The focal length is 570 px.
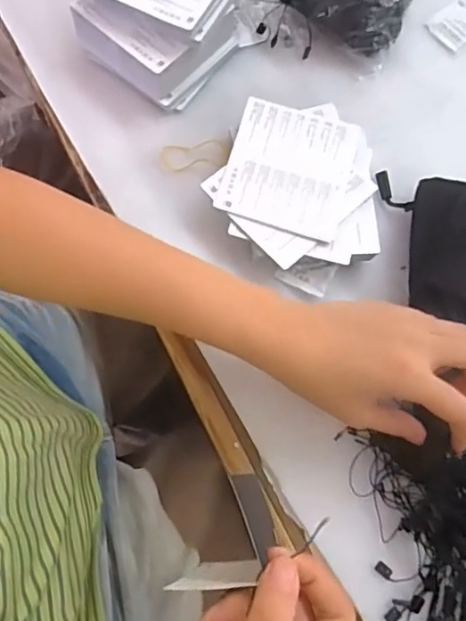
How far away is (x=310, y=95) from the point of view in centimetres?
48.3

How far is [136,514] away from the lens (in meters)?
0.441

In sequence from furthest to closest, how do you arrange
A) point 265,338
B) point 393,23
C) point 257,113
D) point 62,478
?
point 393,23
point 257,113
point 62,478
point 265,338

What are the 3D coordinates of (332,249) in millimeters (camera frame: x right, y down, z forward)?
(71, -45, 411)

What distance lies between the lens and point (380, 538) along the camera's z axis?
38.2cm

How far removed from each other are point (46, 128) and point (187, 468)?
17.32 inches

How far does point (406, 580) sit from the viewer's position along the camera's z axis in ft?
1.232

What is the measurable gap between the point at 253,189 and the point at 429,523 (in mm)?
259

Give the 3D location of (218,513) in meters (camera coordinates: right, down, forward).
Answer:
(-0.013, 0.164, 0.465)

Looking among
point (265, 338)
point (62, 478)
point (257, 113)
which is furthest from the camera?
point (257, 113)

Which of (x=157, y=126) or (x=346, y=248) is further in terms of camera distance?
(x=157, y=126)

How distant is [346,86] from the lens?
1.583ft

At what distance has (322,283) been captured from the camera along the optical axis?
426 mm

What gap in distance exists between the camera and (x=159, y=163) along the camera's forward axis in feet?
1.495

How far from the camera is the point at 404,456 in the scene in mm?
392

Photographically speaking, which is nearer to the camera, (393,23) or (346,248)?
(346,248)

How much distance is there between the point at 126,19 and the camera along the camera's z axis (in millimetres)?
433

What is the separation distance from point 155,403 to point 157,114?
373 mm

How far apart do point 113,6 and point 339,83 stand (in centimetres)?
19.5

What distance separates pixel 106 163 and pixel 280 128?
14.4 cm

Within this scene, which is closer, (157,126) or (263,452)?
(263,452)

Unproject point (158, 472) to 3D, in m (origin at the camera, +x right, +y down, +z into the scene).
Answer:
(-0.064, 0.136, 0.482)

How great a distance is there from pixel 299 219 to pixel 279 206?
18 millimetres
